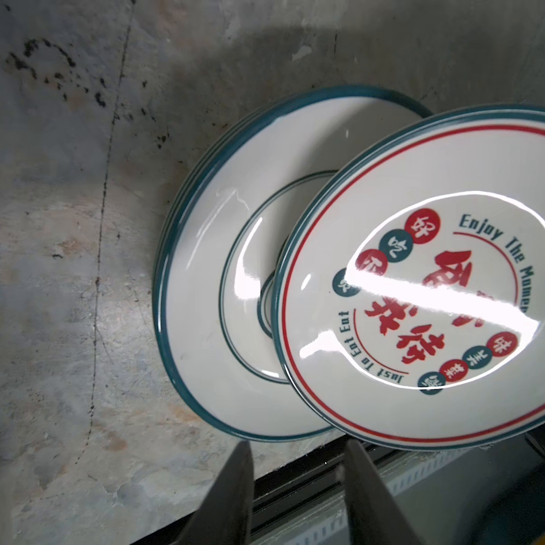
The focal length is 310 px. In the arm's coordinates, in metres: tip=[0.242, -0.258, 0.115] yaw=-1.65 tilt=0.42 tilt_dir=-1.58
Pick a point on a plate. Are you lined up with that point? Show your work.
Plate: at (499, 210)
Going straight down, the gripper lands at: (225, 310)
Gap right in the picture ~ 0.124 m
Gap up in the picture ~ 0.053 m
Picture right, in the arm's axes = (cos(yaw), sin(yaw)) = (cos(-1.65), sin(-1.65)) = (-0.079, -0.997)
Picture up, in the arm's axes = (-sin(yaw), cos(yaw)) = (0.997, -0.079)
Move = gap right * picture right + gap up * picture up = 0.124 * (-0.079, -0.997) + 0.053 * (0.997, -0.079) = (0.043, -0.128) m
Goal = tip + move = (0.242, -0.258) + (0.043, -0.128) = (0.285, -0.386) m
Distance to move = sqrt(0.043**2 + (-0.128)**2) = 0.135 m
Lined up (within 0.02 m)? 0.135 >= 0.02, so no
